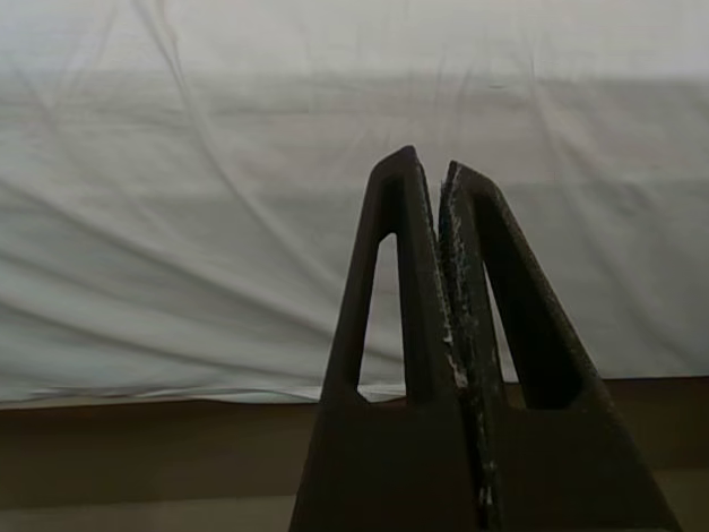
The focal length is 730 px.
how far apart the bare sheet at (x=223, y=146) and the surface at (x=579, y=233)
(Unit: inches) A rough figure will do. My estimate is 8 in.
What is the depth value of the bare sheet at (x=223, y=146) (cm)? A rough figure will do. The depth is 37 cm.
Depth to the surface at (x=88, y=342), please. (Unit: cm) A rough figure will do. It's 46 cm away.
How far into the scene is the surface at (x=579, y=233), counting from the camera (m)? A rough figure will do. 0.40 m, roughly.
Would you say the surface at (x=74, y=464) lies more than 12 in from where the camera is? Yes
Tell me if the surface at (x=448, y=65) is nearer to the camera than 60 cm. Yes
